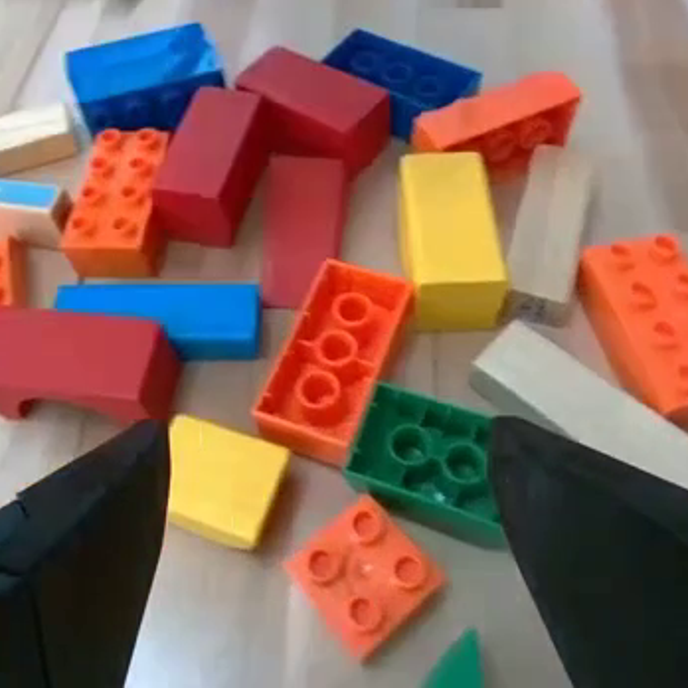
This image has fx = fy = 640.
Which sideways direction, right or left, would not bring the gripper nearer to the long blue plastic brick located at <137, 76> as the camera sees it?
Right.
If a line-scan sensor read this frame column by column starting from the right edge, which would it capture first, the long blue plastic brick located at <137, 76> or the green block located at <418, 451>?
The green block.
